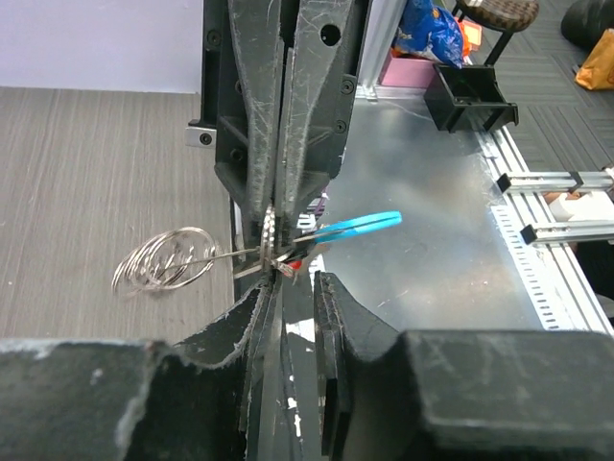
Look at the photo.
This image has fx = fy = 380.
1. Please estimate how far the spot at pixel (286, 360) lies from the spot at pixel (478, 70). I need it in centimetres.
It comes to 69 centimetres.
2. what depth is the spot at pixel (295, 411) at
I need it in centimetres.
Approximately 47 centimetres.
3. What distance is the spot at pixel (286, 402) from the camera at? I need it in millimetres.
The camera is 471 millimetres from the spot at pixel (286, 402).
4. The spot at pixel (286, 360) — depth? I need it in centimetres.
It's roughly 50 centimetres from the lens.
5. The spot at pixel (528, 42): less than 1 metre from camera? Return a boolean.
False
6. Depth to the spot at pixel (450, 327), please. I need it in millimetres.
The spot at pixel (450, 327) sits about 558 millimetres away.
